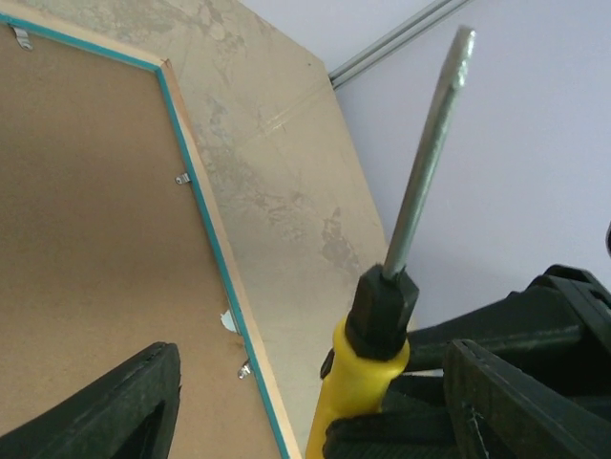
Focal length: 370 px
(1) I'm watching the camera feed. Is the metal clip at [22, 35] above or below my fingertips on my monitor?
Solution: above
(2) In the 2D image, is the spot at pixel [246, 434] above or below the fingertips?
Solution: below
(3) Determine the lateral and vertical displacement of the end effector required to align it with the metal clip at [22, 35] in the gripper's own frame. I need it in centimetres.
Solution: 20.7 cm to the left / 8.3 cm up
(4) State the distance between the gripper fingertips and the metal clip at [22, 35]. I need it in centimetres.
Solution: 31.7 cm
